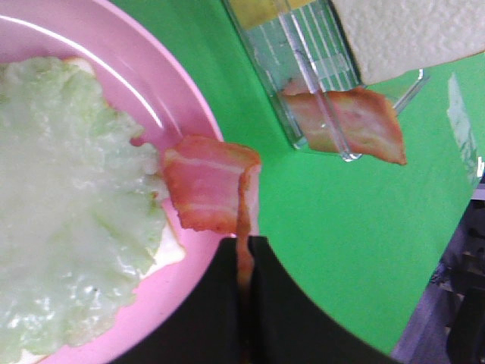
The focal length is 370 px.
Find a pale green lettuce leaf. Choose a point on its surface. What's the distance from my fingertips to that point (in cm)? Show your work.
Where the fingertips would meet: at (240, 263), depth: about 12.1 cm
Pale green lettuce leaf: at (68, 211), depth: about 15.1 cm
Ahead = object depth - fingertip depth = 15.1 - 12.1 = 3.0 cm
Right of the fingertips: about -6.9 cm
Down from the fingertips: about -1.3 cm
Total distance = sqrt(ahead^2 + right^2 + down^2) = sqrt(3.0^2 + (-6.9)^2 + (-1.3)^2) = 7.6 cm
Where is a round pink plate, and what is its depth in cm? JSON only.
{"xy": [174, 99], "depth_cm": 18.9}
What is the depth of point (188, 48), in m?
0.220
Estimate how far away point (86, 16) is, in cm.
16.1
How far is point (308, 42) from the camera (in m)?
0.283
